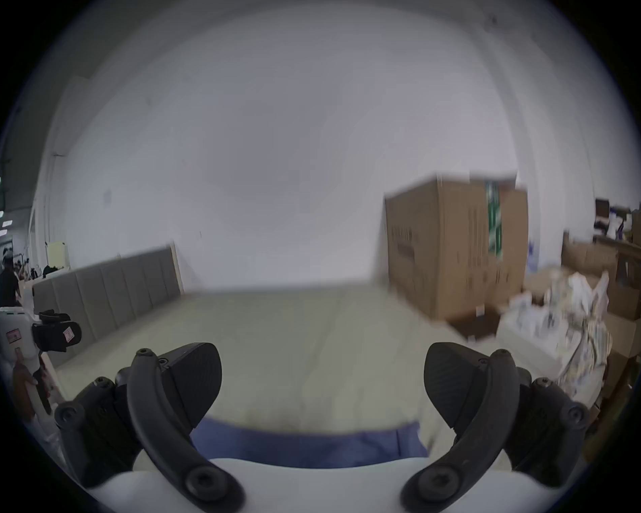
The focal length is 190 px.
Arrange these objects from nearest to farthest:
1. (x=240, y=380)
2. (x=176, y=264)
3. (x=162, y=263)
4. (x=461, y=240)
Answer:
(x=240, y=380), (x=461, y=240), (x=162, y=263), (x=176, y=264)

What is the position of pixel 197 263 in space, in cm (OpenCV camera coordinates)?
(-89.2, 4.8, 121.2)

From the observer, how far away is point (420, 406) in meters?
0.289

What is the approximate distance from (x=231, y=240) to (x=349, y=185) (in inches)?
32.86

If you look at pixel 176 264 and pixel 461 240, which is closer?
pixel 461 240

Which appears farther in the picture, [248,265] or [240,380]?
[248,265]

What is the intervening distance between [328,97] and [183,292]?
176.9 centimetres

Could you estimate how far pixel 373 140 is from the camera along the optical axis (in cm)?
106.0

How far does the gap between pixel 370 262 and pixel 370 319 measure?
519 mm

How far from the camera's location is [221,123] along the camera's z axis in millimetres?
1051

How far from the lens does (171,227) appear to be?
117.5cm

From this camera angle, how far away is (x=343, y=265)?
1.194 metres

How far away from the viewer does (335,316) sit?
791 mm

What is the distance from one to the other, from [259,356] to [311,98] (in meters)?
1.479

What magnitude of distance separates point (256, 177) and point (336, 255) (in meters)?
0.724

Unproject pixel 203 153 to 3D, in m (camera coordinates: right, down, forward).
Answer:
(-0.846, -0.746, 1.090)

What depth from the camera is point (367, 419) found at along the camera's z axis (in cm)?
28.9

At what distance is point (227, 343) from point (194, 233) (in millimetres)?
934

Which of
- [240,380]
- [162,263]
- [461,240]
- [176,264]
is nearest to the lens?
[240,380]

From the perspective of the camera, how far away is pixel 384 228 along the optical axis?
115.3 centimetres

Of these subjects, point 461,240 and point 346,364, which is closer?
point 346,364

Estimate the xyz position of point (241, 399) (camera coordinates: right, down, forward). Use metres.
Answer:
(-0.190, 0.346, 0.353)

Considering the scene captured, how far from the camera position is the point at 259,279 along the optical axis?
3.995 feet
